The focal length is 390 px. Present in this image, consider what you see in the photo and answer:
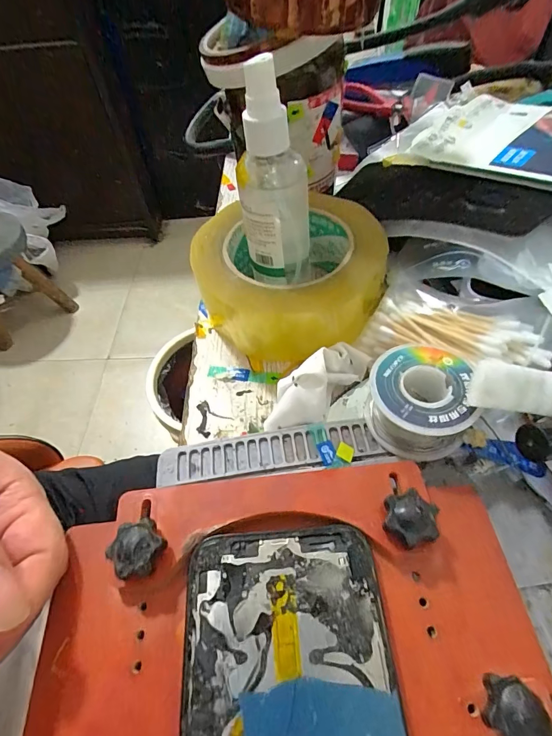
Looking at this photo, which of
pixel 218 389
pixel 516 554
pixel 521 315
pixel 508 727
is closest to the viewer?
pixel 508 727

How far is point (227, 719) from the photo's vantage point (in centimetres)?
13.6

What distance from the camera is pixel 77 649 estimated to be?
15.5 centimetres

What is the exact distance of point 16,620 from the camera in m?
0.133

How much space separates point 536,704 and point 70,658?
0.556 ft

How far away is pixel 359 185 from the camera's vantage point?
31.9 centimetres

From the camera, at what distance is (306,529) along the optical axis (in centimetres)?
17.1

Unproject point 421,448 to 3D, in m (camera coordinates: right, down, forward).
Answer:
(0.076, 0.042, 0.202)

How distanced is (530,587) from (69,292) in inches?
58.17

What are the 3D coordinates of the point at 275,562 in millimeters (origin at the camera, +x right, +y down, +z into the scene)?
(0, 83, 165)

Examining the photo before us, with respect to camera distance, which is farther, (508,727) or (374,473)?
(374,473)

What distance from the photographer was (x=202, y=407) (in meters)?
0.236

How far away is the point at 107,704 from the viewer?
0.146 metres

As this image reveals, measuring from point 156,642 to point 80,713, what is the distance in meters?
0.033

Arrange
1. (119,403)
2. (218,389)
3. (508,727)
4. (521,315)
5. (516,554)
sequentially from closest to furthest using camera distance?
(508,727)
(516,554)
(521,315)
(218,389)
(119,403)

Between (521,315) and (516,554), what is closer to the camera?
(516,554)

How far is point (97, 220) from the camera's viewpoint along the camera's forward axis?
4.824ft

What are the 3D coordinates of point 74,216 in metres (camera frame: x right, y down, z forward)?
(-0.747, -0.560, 1.431)

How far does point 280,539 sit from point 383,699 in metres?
0.064

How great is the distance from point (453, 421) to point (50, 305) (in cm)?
137.5

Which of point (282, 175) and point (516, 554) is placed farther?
point (282, 175)

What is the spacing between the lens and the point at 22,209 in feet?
3.928

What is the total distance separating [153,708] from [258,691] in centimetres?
4.1
